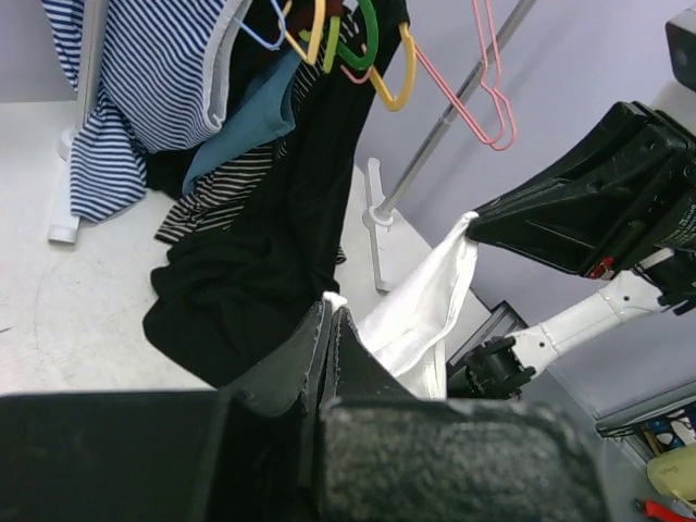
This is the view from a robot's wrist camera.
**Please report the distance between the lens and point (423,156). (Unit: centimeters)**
approx. 73.3 cm

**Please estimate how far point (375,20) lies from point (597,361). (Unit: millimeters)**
approx. 744 mm

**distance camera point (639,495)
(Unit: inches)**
approx. 29.9 in

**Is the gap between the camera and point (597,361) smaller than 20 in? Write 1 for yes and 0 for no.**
0

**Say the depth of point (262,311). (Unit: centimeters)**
approx. 58.7 cm

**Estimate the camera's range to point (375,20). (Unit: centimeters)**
approx. 41.2 cm

